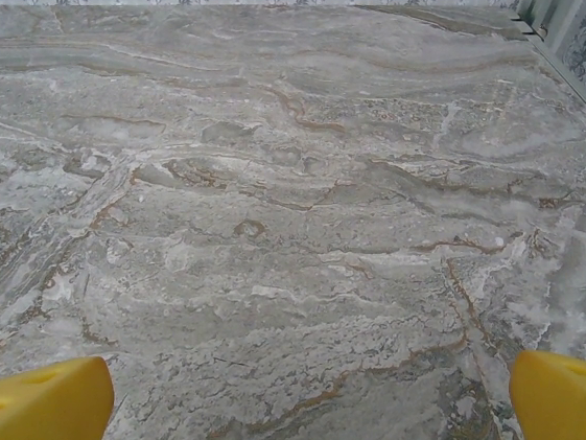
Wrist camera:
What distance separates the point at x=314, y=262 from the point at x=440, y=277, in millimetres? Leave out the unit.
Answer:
58
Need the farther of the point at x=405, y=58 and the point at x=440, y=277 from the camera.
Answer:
point at x=405, y=58
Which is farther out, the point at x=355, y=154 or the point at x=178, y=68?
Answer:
point at x=178, y=68
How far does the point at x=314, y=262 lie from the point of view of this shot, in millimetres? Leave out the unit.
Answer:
190
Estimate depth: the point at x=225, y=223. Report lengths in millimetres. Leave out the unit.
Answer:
205
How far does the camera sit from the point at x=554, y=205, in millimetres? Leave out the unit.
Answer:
215
